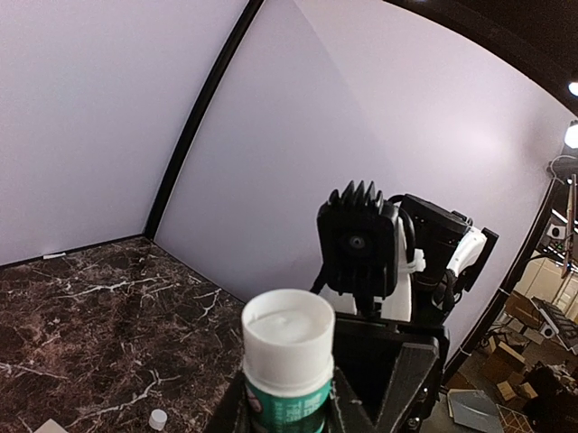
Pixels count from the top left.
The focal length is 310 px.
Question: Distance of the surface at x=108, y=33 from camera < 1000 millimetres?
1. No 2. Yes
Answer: 2.

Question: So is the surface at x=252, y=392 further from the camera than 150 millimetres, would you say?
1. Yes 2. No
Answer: 2.

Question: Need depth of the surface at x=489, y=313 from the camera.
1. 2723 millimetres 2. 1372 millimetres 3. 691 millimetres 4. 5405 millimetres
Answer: 3.

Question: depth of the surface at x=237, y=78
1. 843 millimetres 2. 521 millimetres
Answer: 1.

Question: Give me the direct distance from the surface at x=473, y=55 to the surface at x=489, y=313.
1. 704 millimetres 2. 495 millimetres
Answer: 1.

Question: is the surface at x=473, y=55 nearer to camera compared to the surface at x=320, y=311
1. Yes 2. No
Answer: 2.

